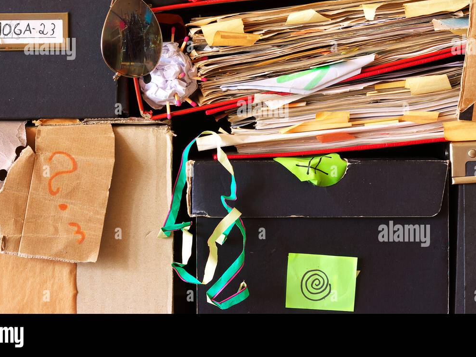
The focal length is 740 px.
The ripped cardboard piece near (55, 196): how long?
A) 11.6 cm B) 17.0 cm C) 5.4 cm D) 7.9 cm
B
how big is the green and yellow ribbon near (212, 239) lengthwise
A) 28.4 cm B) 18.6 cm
B
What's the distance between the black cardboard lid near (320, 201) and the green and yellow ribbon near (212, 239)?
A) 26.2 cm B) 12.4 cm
B
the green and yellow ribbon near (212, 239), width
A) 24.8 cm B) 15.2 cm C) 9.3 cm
C
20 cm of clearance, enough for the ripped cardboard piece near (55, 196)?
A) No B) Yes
B
